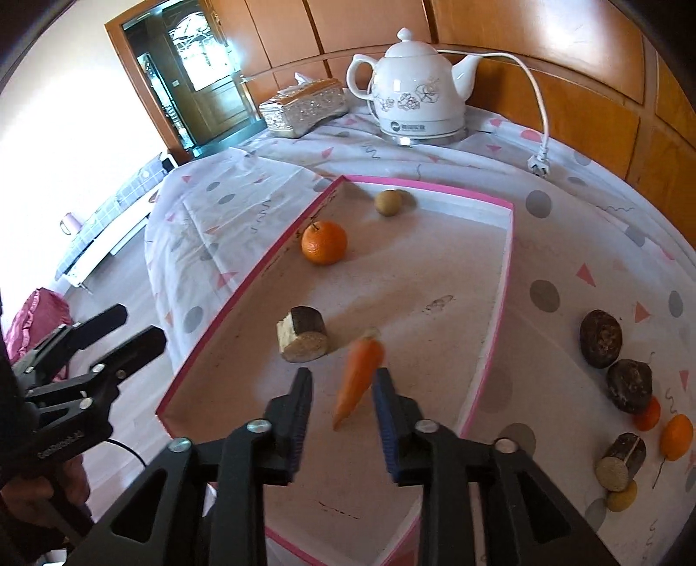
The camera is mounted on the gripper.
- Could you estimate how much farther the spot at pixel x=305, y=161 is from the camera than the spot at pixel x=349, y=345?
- I'd say 20.9 centimetres.
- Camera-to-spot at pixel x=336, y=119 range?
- Estimated at 50.5 centimetres.
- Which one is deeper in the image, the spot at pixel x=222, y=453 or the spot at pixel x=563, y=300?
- the spot at pixel x=563, y=300
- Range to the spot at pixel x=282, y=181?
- Maybe 36.9 centimetres.
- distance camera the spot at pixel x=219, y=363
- Estimated at 20.7 centimetres.
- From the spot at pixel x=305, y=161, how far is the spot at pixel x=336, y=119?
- Close to 21.7 centimetres.
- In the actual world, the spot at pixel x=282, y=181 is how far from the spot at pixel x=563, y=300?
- Close to 38.7 centimetres.
